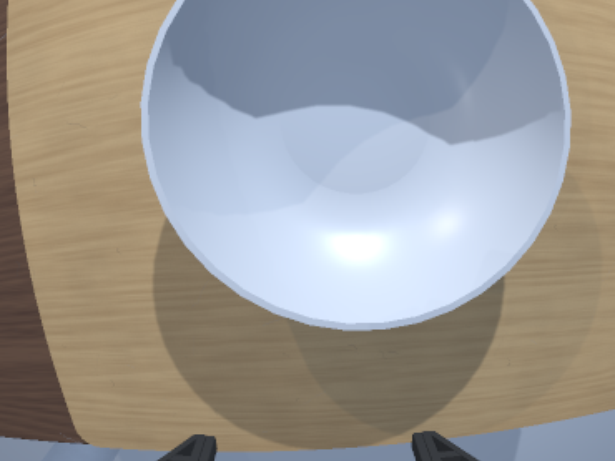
Q1. Estimate the camera's range to the bowl at pixel 356,118. Don't use digits.
A1. Nineteen centimetres.

Q2. Distance of the spot at pixel 496,40 from the lens? Don't use digits.
A2. Seventeen centimetres.

Q3. The spot at pixel 408,335: more than 11 centimetres from the lens or not? (yes/no)
A3. Yes.

Q4. Give me the range from the camera to the spot at pixel 494,245. Don't use digits.
A4. Seventeen centimetres.

Q5. camera to the spot at pixel 396,162 distance pls
Don't use digits.
A5. Twenty centimetres.

